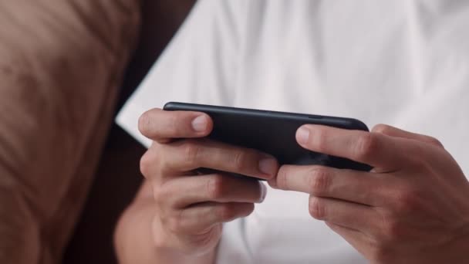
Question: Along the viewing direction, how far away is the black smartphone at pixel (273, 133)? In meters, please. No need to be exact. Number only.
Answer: 0.52

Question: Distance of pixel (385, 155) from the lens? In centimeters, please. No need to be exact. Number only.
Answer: 49

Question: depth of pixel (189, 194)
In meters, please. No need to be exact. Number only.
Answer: 0.58

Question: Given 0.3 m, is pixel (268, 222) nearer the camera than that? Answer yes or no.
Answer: no

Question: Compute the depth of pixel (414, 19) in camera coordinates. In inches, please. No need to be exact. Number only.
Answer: 27

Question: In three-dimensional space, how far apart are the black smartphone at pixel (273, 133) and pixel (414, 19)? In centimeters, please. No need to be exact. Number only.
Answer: 23

